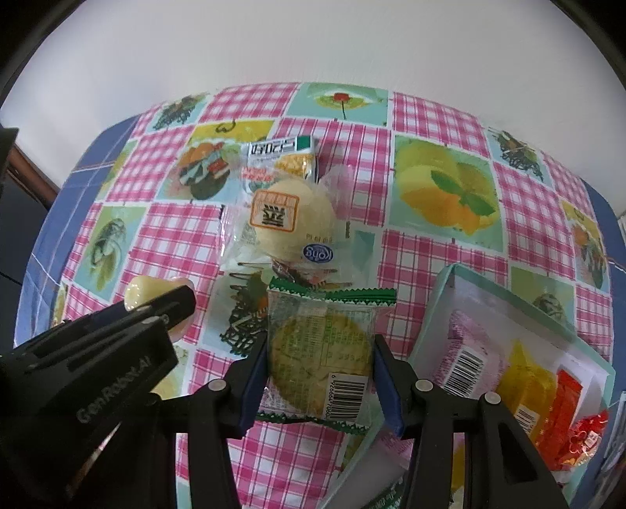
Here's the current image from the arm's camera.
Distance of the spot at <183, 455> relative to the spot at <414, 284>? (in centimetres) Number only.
24
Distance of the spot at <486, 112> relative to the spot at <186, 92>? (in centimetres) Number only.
46
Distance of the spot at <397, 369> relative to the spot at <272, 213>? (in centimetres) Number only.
11
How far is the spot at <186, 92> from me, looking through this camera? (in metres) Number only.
0.27
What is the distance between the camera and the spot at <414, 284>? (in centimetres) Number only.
17
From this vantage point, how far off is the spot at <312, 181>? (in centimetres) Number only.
17
